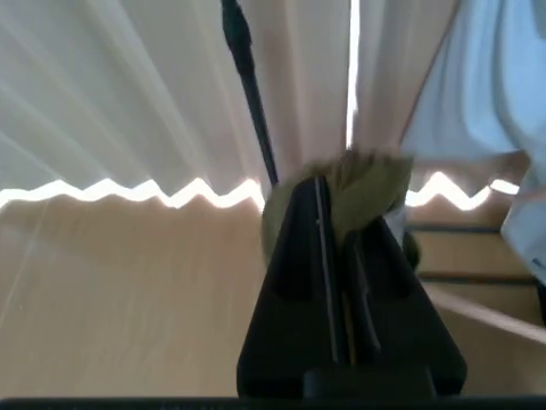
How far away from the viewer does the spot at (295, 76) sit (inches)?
Close to 32.5 in.
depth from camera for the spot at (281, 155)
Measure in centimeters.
That's 109.7 cm.
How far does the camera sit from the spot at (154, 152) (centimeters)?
About 114.7 cm.
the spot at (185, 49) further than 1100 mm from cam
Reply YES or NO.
NO
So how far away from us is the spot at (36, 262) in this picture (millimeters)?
Depth: 1369 mm.
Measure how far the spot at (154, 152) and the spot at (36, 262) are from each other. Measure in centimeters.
That's roughly 64.0 cm.
